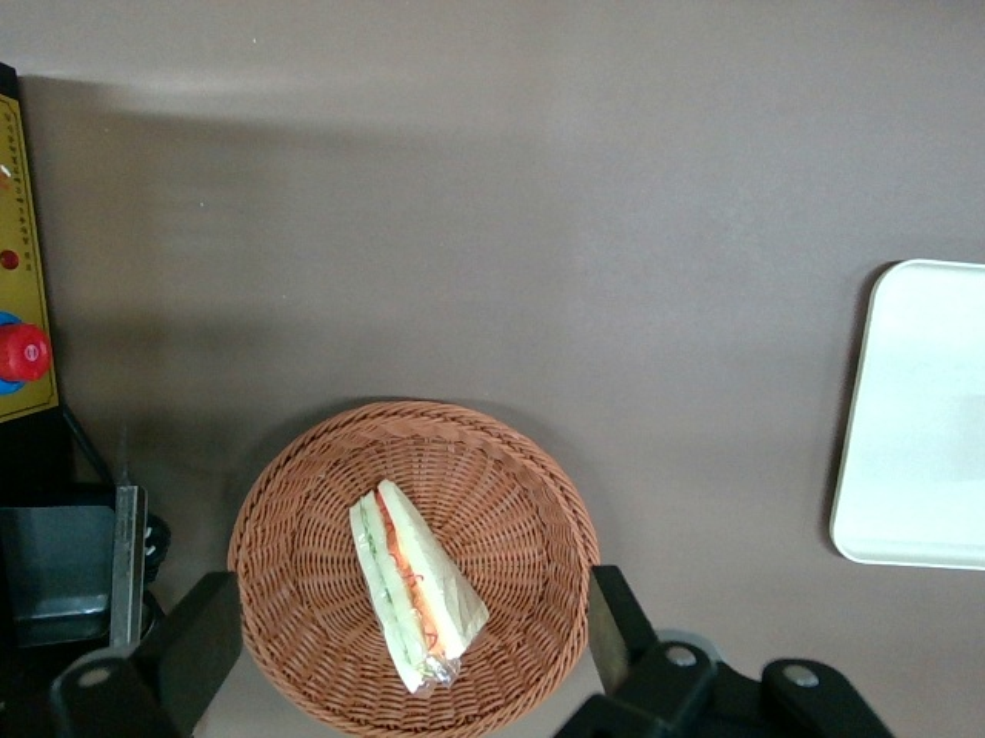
Check which of the basket weave and the sandwich is farther from the camera.
Answer: basket weave
The sandwich — how wide is it in reality (centimeters)? No need to be exact. Leave out the unit.
Answer: 7
Compute the norm of the vector from the sandwich at (428, 608) to the basket weave at (497, 500). Report lengths in centimeters. No need to be exact. Leave out the unit.
Answer: 11
